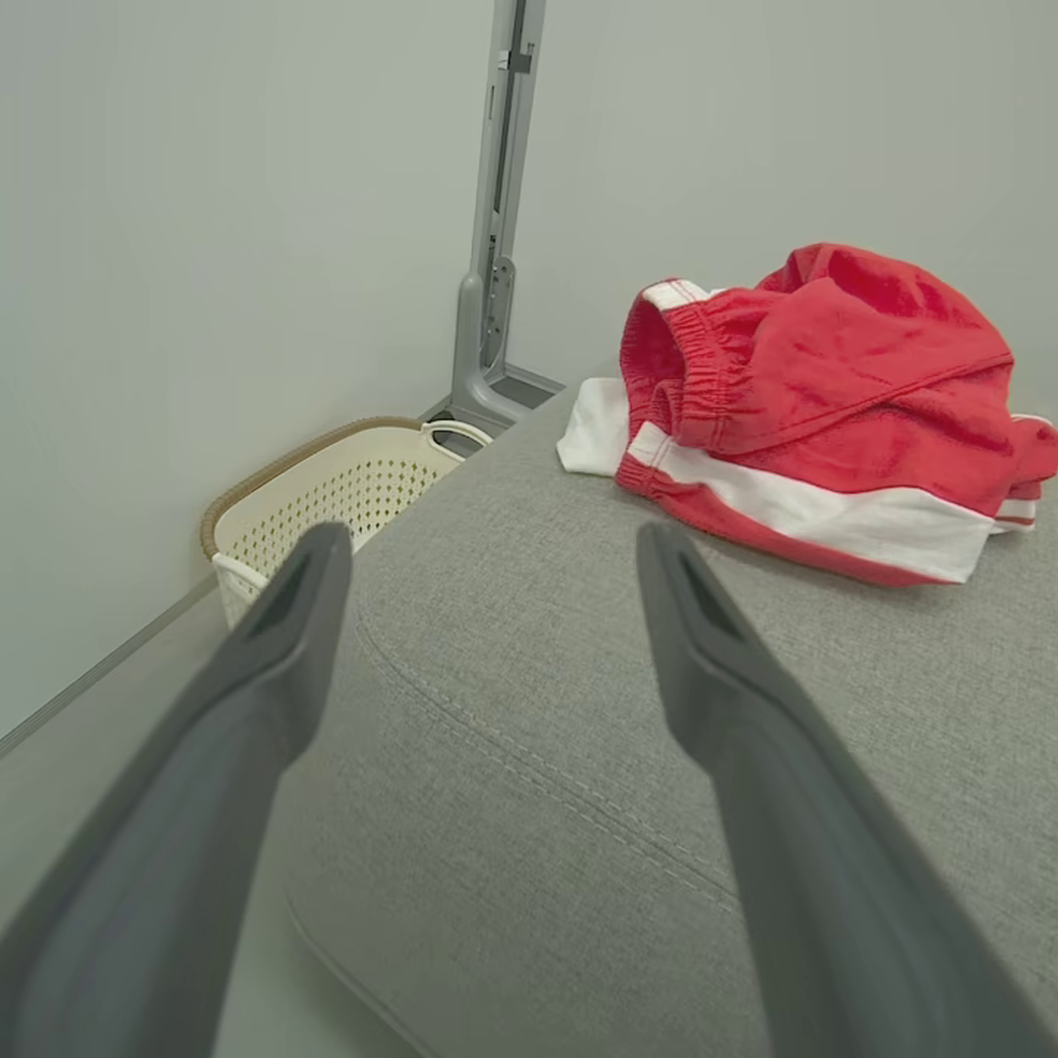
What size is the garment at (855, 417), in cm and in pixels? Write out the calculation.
Actual span: about 21.1 cm
Edge pixels: (626, 323), (1041, 493)
Span in pixels = sqrt((1041 - 626)^2 + (493 - 323)^2) = 448 px
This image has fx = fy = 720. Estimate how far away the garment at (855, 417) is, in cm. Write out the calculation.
Distance = focal length * actual span / span in pixels = 720 * 21.1 / 448 = 33.9 cm
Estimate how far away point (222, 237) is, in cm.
55.5
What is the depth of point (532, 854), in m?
0.260
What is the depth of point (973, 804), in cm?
24.0
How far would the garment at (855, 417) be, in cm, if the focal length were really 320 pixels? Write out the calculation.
Distance = focal length * actual span / span in pixels = 320 * 21.1 / 448 = 15.1 cm
